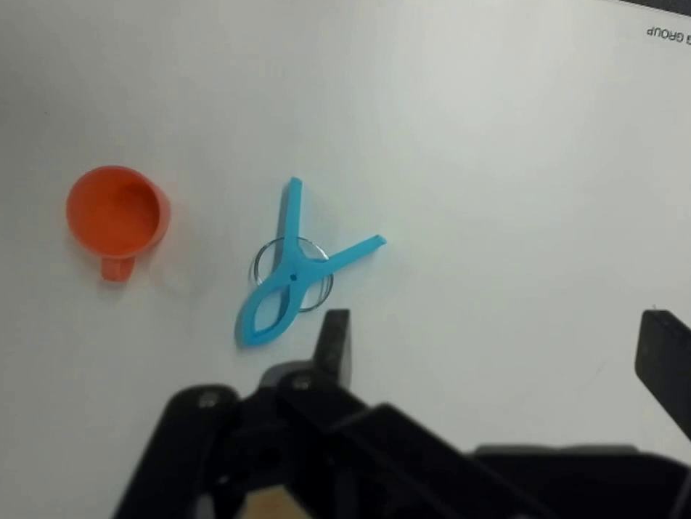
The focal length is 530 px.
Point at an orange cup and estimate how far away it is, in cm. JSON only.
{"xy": [117, 203], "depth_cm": 35.6}
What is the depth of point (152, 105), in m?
0.367
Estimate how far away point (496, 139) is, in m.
0.390
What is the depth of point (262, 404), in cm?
11.5
